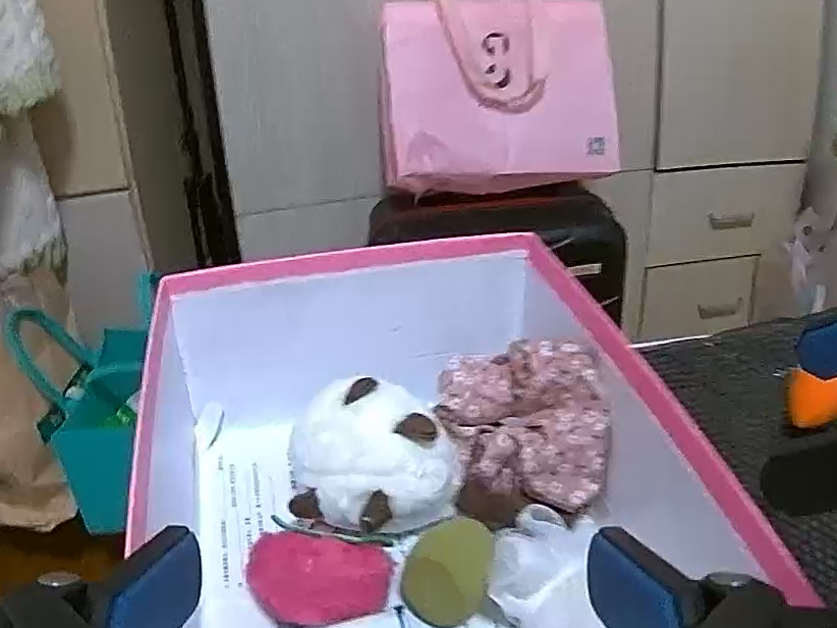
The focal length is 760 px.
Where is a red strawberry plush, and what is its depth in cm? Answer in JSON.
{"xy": [317, 579], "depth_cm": 30.4}
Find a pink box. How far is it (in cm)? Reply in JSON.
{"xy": [673, 414], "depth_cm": 27.4}
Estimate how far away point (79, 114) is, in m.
1.103
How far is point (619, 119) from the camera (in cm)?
113.4
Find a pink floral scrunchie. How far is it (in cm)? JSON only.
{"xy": [531, 419], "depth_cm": 36.3}
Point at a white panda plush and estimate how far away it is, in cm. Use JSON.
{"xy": [373, 455], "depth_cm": 34.0}
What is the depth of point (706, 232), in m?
1.279
